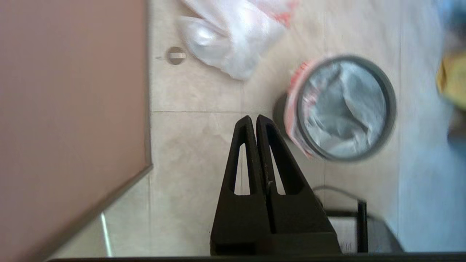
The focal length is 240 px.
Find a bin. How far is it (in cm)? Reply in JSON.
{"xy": [391, 105], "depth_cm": 56.1}
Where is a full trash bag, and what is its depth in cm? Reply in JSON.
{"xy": [233, 40], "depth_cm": 64.5}
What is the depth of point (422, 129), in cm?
91.2
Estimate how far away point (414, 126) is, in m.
0.907
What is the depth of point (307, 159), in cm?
85.6
